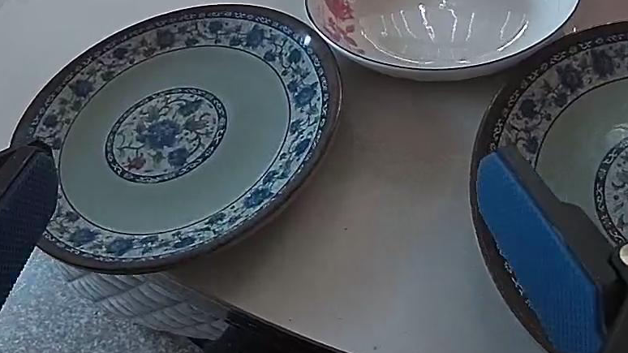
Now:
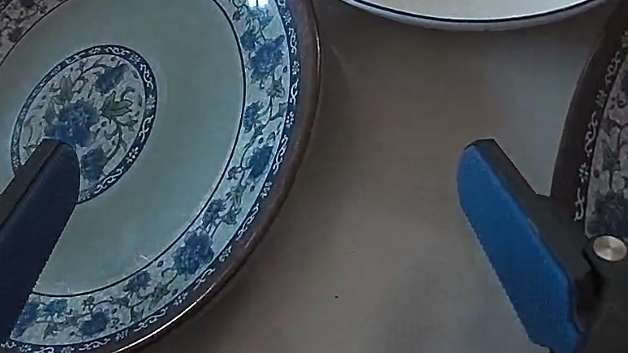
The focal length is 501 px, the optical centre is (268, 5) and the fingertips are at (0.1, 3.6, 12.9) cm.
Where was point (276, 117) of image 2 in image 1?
[312, 124]
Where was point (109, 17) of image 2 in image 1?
[188, 70]
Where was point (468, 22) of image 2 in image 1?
[429, 70]
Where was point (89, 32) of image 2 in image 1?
[172, 79]
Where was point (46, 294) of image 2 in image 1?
[140, 234]
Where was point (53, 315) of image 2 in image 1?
[147, 243]
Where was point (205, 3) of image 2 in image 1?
[261, 65]
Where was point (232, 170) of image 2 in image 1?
[282, 154]
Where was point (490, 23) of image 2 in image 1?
[441, 71]
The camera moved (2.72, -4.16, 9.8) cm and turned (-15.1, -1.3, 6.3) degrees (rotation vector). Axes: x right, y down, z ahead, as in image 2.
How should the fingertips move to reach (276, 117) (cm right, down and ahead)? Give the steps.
Match in image 1: (312, 124)
Lens distortion: small
Without the rotation = (312, 124) rotated by (15.1, 1.3, -6.3) degrees = (328, -16)
Disparity in y = -16 − 117 = -133 px
Pixels from centre = -16 − 5 = -21 px
Depth = (focal length × move down − pixels from centre × move ahead) ÷ disparity = (501 × (-4.16) − (-21) × 9.8) ÷ (-133) = (-2084.16 − (-205.8)) ÷ (-133) = -1878.36 ÷ (-133) = 14.1 cm
Right of the camera = (x − centre x) × depth ÷ focal length = (276 − 268) × 14.1 ÷ 501 = 0.2 cm
Down from the camera = (y − centre y) × depth ÷ focal length = (117 − 5) × 14.1 ÷ 501 = 3.2 cm
From the fingertips = (right, down, depth) − fingertips = (0.2, 3.2, 14.1) − (0.1, 3.6, 12.9) = (0.1, -0.4, 1.2) cm
Would the fingertips close on that exact spot? maybe
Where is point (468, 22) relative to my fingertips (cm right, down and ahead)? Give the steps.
Match in image 1: (429, 70)
Lens distortion: small
Without the rotation = (429, 70) rotated by (15.1, 1.3, -6.3) degrees = (441, -82)
Disparity in y = -82 − 22 = -104 px
Pixels from centre = -82 − 5 = -87 px
Depth = (focal length × move down − pixels from centre × move ahead) ÷ disparity = (501 × (-4.16) − (-87) × 9.8) ÷ (-104) = (-2084.16 − (-852.6)) ÷ (-104) = -1231.56 ÷ (-104) = 11.8 cm
Right of the camera ≈ 5.0 cm
Down from the camera ≈ 0.4 cm
From the fingertips = (right, down, depth) − fingertips = (5.0, 0.4, 11.8) − (0.1, 3.6, 12.9) = (4.9, -3.2, -1.1) cm
Would the fingertips close on that exact spot? no
